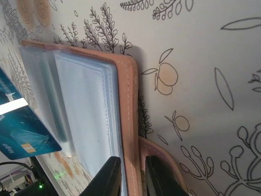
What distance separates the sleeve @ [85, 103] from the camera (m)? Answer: 0.109 m
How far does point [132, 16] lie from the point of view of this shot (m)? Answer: 0.074 m
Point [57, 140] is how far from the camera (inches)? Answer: 6.5 in
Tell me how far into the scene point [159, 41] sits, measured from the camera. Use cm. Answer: 6.8 cm
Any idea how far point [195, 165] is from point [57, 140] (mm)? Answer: 129 mm
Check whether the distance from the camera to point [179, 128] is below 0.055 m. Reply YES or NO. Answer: NO
